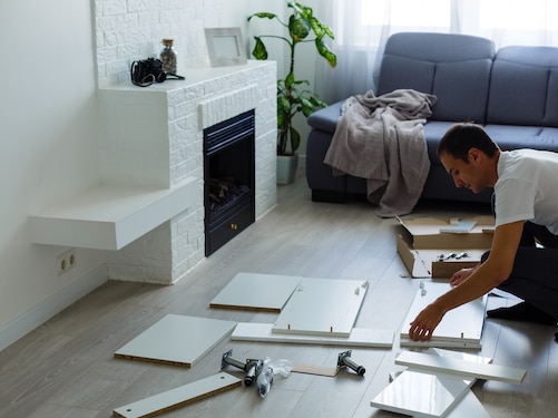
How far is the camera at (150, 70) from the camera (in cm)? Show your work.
Endpoints: (130, 73), (166, 73)
Real size ≈ 16.5 cm
Size in pixels = 166 − 130 = 36 px
Focal length ≈ 900 px
Distance = focal length × real size ÷ size in pixels = 900 × 16.5 ÷ 36 = 412.5 cm
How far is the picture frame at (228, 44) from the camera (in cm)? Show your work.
Endpoints: (207, 47), (244, 47)
Real size ≈ 20.5 cm
Size in pixels = 244 − 207 = 37 px
Distance = focal length × real size ÷ size in pixels = 900 × 20.5 ÷ 37 = 498.6 cm
